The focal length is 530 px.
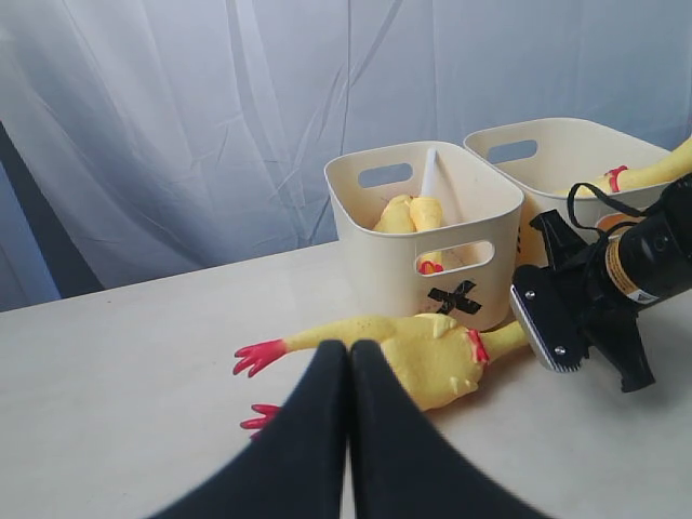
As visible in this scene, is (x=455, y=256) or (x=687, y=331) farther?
(x=455, y=256)

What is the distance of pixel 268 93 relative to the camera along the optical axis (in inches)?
32.07

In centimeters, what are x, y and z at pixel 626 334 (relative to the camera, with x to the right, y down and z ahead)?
(20.3, 7.2, 38.8)

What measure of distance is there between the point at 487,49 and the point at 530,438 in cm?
62.0

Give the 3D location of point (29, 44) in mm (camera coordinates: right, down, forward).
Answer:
(-450, -272, 769)

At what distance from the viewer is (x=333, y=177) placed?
26.41 inches

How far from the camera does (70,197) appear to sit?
93.1cm

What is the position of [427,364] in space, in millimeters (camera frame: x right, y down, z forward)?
(73, 115, 471)

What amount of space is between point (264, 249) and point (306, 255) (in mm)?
218

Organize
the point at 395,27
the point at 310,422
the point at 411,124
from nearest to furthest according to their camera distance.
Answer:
1. the point at 310,422
2. the point at 395,27
3. the point at 411,124

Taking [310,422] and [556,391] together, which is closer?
[310,422]

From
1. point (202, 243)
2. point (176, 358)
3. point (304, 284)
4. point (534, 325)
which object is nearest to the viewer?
point (534, 325)

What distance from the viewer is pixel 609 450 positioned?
435 millimetres

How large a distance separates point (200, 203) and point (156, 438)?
487 millimetres

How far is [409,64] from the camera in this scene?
0.84 m

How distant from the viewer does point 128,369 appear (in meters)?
0.59

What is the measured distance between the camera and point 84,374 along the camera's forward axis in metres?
0.59

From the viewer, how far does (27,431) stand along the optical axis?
1.711 feet

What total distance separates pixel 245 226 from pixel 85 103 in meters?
0.31

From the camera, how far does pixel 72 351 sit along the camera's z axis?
626mm

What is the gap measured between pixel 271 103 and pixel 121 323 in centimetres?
38.7

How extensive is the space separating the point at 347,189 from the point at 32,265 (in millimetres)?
700

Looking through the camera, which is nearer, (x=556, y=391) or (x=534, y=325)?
(x=534, y=325)
